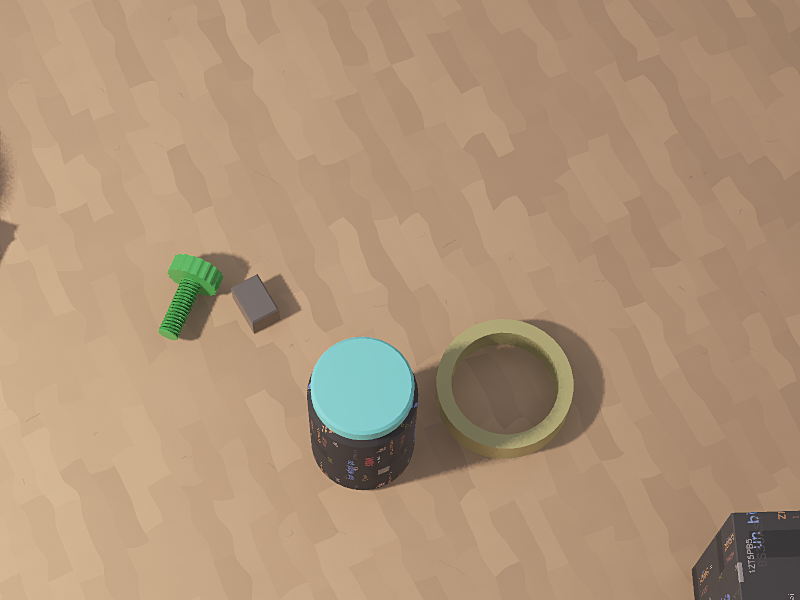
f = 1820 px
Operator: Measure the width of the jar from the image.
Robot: around 0.2 feet
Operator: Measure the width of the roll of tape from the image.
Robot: around 0.3 feet
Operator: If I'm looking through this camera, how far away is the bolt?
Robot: around 4.3 feet
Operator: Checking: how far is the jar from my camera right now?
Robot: around 3.8 feet
